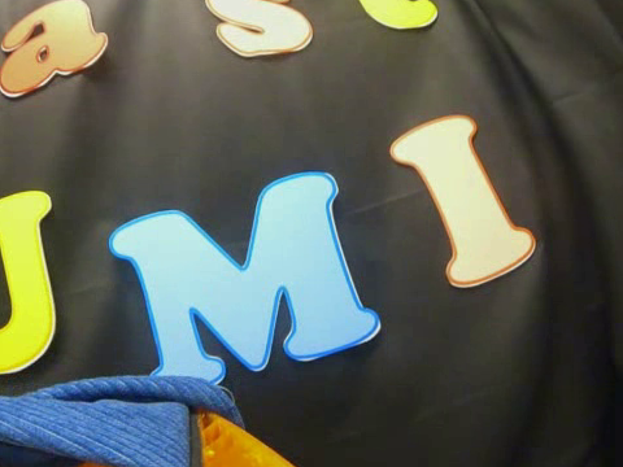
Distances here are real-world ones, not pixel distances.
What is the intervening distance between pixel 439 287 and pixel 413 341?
0.324ft

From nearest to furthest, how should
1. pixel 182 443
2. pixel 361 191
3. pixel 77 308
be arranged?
pixel 182 443 < pixel 77 308 < pixel 361 191

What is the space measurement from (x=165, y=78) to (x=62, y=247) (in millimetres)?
354

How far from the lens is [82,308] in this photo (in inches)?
19.98

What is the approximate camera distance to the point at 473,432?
1.885 ft

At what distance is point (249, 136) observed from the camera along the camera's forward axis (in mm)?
614

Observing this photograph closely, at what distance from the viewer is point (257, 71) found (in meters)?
0.643

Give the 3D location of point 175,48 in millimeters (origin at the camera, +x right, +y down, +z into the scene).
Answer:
(-215, -366, 628)

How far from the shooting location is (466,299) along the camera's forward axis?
2.032 feet

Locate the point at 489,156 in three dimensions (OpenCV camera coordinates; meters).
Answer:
(0.325, -0.144, 0.680)

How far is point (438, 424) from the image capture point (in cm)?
56.9

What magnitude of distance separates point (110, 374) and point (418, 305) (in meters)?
0.454

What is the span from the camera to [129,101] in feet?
1.935

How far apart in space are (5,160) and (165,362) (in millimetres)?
447

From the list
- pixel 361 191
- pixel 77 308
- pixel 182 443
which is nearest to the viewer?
pixel 182 443

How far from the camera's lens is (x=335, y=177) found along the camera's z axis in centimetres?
62.5

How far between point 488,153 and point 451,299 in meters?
0.288

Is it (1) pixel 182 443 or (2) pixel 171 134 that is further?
(2) pixel 171 134

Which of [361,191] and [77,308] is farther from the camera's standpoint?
[361,191]

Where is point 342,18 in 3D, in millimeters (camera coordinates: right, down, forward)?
(88, -454, 702)

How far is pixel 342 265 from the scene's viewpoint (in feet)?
1.955

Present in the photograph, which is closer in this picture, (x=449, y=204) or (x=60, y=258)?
(x=60, y=258)

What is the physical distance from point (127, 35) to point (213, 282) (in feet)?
1.707
